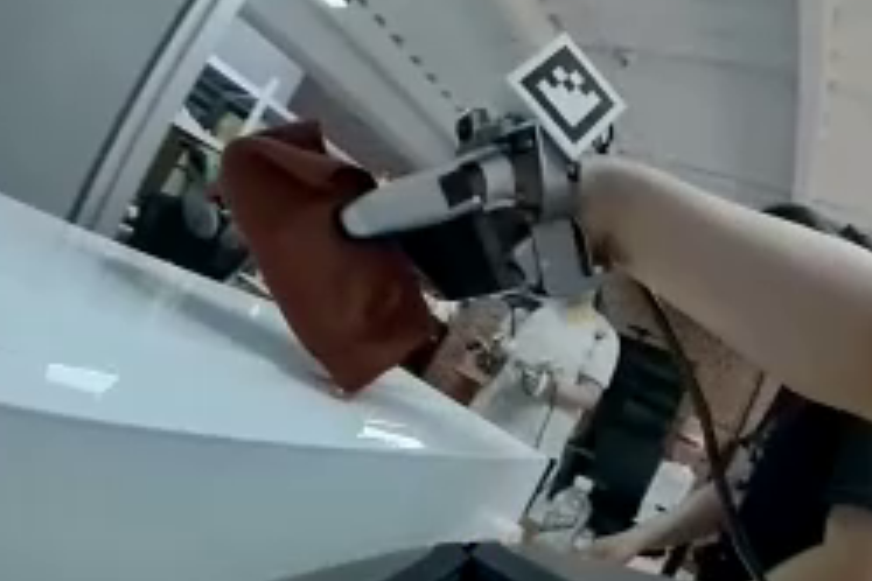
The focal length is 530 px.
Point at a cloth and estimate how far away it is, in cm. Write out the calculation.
Position in the image: (320, 253)
Endpoints: (268, 131), (387, 369)
Size in pixels = sqrt((387 - 268)^2 + (369 - 131)^2) = 266 px
True size: about 15.0 cm
Distance = focal length * true size / size in pixels = 530 * 15.0 / 266 = 29.9 cm
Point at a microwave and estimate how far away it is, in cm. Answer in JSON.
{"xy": [40, 467], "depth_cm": 11.4}
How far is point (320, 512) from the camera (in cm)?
21.5
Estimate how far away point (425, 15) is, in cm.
330.0
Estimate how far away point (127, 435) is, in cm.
13.3
